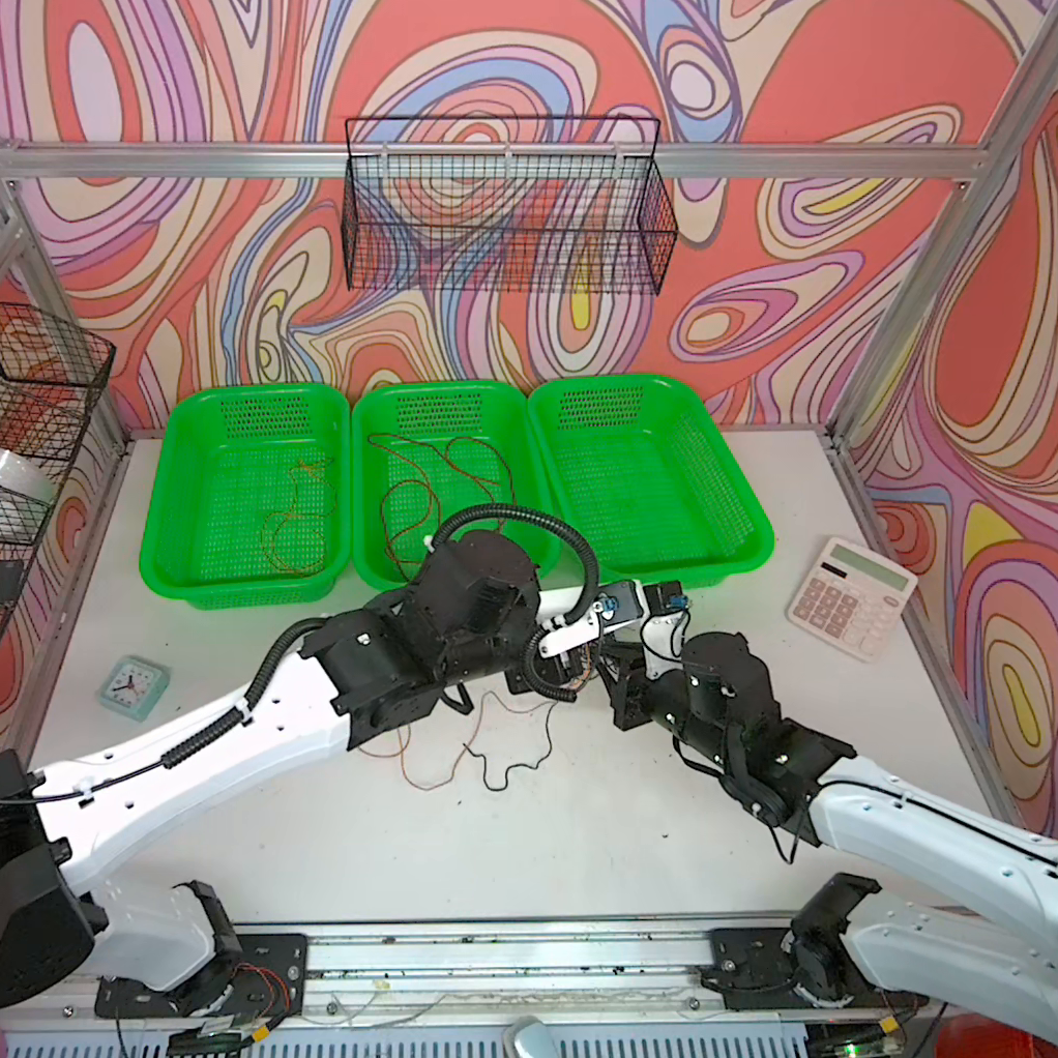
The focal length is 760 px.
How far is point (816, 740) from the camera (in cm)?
63.7
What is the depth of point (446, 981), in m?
0.751
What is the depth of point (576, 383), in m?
1.185
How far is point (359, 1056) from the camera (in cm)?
70.5
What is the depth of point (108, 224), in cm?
99.7
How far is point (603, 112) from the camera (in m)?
0.923
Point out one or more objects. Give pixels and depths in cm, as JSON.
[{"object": "small green alarm clock", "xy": [135, 686], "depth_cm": 91.9}]
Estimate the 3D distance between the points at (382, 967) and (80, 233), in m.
0.951
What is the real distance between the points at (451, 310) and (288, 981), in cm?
85.7
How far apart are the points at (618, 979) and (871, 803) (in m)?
0.352
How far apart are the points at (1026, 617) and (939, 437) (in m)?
0.277
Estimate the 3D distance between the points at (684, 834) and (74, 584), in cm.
87.7
